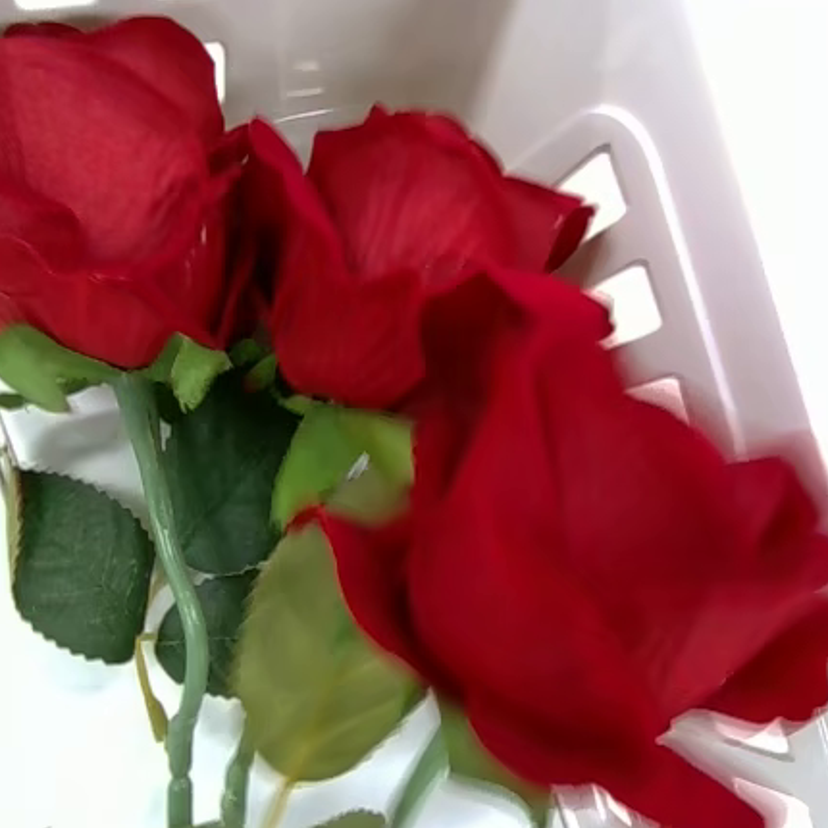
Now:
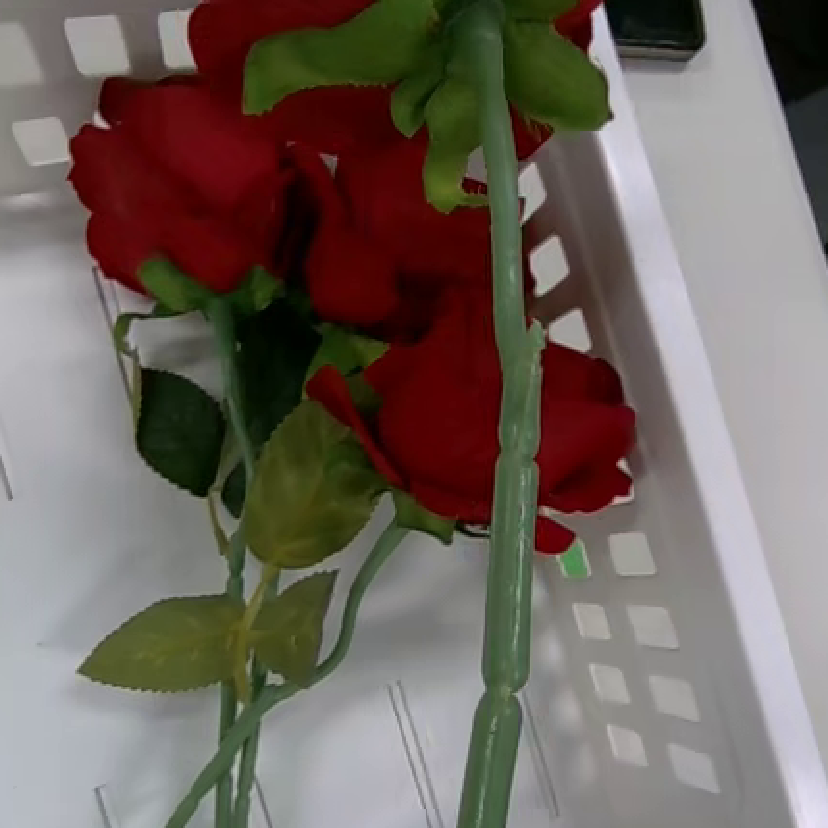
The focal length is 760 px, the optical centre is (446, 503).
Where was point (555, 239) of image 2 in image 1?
[637, 272]
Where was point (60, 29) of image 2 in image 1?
out of view
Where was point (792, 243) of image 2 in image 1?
out of view
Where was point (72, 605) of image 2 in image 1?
out of view
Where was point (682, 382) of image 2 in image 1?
out of view
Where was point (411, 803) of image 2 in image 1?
out of view
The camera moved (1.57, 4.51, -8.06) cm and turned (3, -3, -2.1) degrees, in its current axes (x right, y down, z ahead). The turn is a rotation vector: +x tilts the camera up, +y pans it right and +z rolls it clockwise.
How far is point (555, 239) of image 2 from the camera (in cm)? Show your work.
Match in image 1: (637, 272)
Lens distortion: small
Corrected for the turn = (637, 272) rotated by (-3, 3, 2.1) degrees = (685, 320)
Parallax in x = 685 - 555 = 130 px
Pixels from centre = 685 - 446 = 239 px
Depth = (focal length × move right - pixels from centre × move ahead) / parallax = (760 × 1.57 - 239 × (-8.06)) / 130 = (1193.2 - (-1926.34)) / 130 = 3119.54 / 130 = 24.0 cm
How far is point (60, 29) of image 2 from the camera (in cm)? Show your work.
Match in image 1: out of view, so can't triangulate
Estimated depth ≈ 20.6 cm
